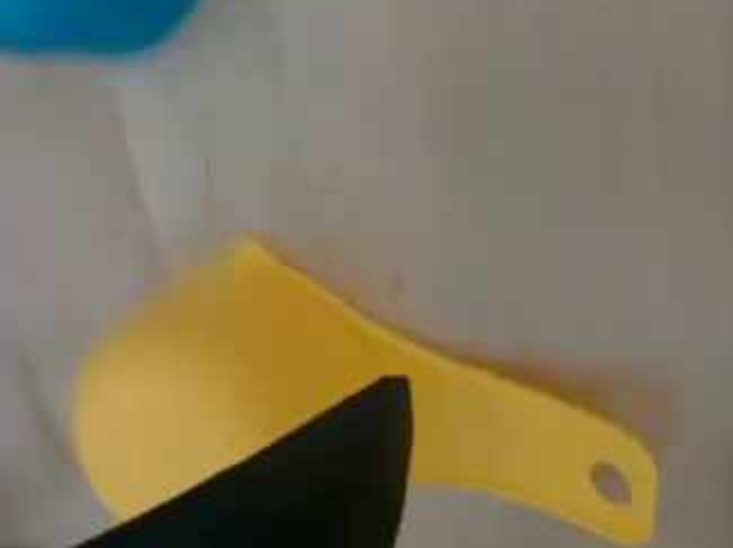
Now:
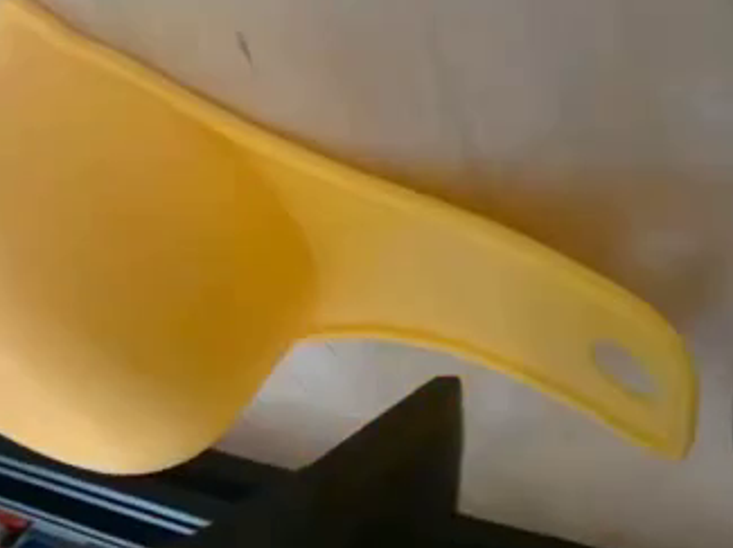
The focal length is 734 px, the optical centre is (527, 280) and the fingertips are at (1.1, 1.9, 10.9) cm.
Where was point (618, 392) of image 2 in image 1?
[603, 500]
